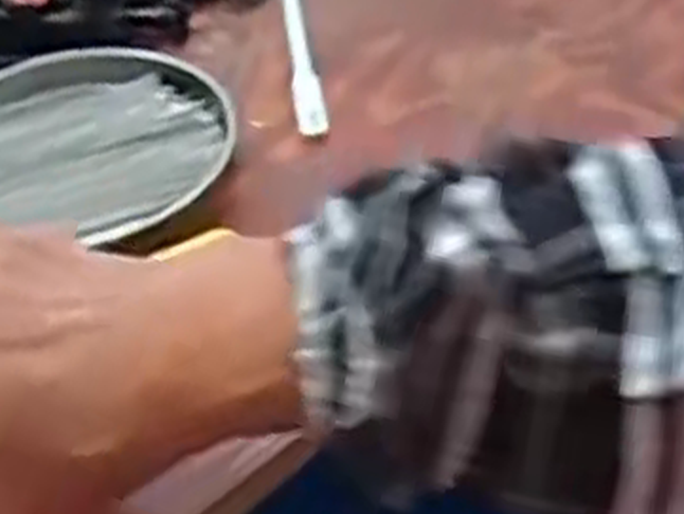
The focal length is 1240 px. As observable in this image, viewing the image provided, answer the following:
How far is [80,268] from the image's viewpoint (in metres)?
0.341

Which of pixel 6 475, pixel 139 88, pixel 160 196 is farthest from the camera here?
pixel 139 88

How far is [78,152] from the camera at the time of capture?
0.523m

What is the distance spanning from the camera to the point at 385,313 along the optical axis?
290mm

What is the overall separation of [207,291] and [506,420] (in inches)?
3.39

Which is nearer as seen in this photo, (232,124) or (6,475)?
(6,475)

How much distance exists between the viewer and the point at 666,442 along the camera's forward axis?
30.2 centimetres

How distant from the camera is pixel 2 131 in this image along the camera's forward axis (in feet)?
1.730

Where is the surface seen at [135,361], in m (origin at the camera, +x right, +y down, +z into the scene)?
(-0.052, 0.026, 0.314)

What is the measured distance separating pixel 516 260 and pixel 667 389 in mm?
46

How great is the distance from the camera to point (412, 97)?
54.1 cm

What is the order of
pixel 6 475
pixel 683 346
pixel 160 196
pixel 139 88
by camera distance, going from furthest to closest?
pixel 139 88, pixel 160 196, pixel 6 475, pixel 683 346

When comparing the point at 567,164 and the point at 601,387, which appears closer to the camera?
the point at 601,387

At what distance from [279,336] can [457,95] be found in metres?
0.258

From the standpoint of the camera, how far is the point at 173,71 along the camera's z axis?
0.550m

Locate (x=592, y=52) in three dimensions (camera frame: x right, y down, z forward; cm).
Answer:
(11.2, -9.2, 55.8)

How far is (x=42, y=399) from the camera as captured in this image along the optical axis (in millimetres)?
314

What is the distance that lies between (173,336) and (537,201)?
0.104 metres

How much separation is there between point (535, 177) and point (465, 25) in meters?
0.257

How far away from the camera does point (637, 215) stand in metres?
0.310

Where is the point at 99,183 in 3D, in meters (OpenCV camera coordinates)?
(-0.100, -0.031, 0.511)

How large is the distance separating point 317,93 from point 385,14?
66 millimetres

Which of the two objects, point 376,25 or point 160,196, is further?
point 376,25
